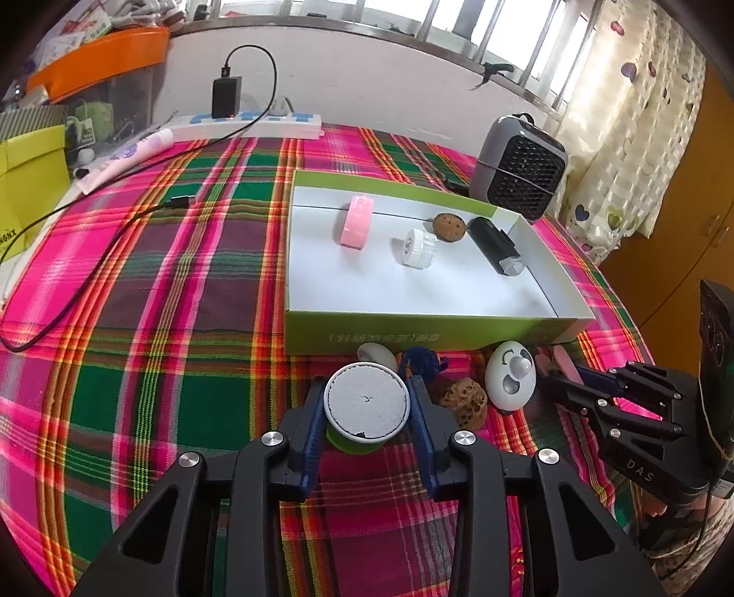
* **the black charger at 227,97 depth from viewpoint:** 281 millimetres.
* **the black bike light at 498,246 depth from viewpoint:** 237 millimetres.
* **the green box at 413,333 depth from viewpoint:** 140 millimetres.
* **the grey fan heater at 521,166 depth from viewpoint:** 263 millimetres.
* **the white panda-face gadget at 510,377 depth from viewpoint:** 145 millimetres.
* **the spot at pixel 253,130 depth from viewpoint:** 318 millimetres.
